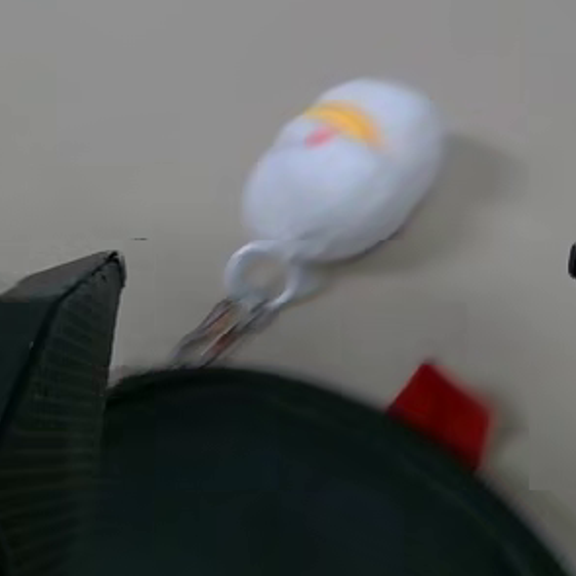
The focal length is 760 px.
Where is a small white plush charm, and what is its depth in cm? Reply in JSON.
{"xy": [350, 168], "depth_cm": 23.0}
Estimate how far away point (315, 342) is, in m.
0.216
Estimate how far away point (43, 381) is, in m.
0.071
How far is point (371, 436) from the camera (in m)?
0.176
